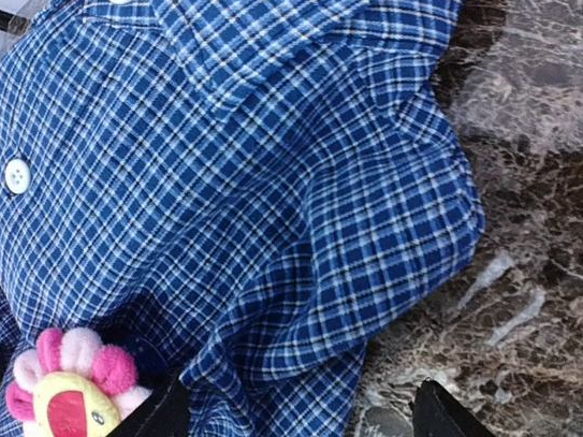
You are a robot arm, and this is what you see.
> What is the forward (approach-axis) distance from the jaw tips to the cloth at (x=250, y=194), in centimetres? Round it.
4 centimetres
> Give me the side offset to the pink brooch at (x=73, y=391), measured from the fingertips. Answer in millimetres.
78 millimetres to the left
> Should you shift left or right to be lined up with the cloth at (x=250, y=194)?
left
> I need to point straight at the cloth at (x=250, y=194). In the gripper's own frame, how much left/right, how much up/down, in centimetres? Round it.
2 centimetres to the left, 4 centimetres up
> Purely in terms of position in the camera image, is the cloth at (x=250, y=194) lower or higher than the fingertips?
higher
